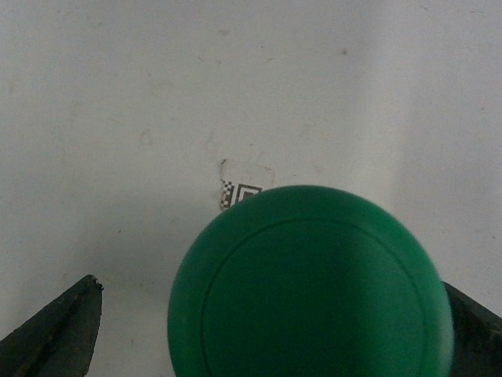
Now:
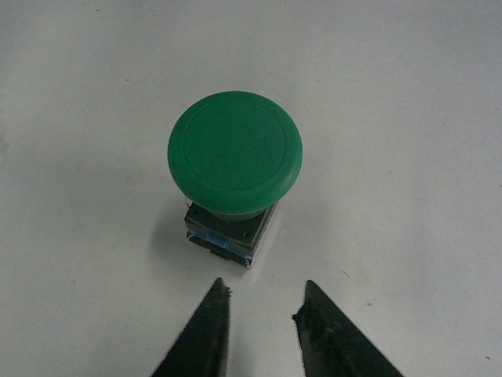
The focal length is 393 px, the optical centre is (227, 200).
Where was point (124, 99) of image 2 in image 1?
[139, 14]
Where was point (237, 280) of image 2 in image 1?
hidden
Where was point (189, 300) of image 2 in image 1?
hidden
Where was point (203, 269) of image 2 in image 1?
hidden
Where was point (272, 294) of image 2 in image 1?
hidden
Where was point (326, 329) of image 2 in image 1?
on the gripper
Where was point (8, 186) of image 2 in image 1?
out of view
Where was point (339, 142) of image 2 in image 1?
[443, 108]
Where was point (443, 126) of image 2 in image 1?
out of view
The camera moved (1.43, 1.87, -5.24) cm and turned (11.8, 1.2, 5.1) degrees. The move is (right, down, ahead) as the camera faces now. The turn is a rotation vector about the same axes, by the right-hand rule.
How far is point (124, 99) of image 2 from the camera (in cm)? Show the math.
In image 1: (139, 14)
Lens distortion: small
Without the rotation = (139, 14) rotated by (-11.8, -1.2, -5.1) degrees = (125, 113)
Disparity in y = 113 - 99 = 14 px
Pixels from centre = 113 - 200 = -87 px
Depth = (focal length · move down - pixels from centre · move ahead) / disparity = (393 · 1.87 - (-87) · (-5.24)) / 14 = (734.91 - 455.88) / 14 = 279.03 / 14 = 19.9 cm
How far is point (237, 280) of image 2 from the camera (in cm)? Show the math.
In image 1: hidden, so can't triangulate
Depth by eye ≈ 16.9 cm
